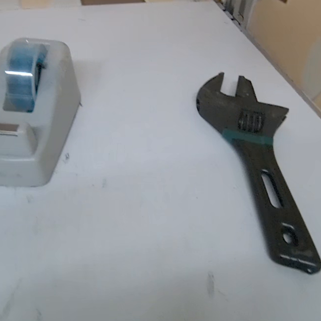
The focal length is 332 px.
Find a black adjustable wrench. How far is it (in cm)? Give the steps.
Location: (263, 160)
Opposite edges: (234, 93), (320, 269)
Size in pixels = √((320 − 234)² + (269 − 93)²) = 196 px
Actual size ≈ 16.1 cm
Distance = focal length × actual size / size in pixels = 332 × 16.1 / 196 = 27.3 cm
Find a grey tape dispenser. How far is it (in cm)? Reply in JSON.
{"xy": [24, 114], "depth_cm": 25.3}
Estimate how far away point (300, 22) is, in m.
0.39
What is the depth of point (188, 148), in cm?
29.4
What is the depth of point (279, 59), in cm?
42.9
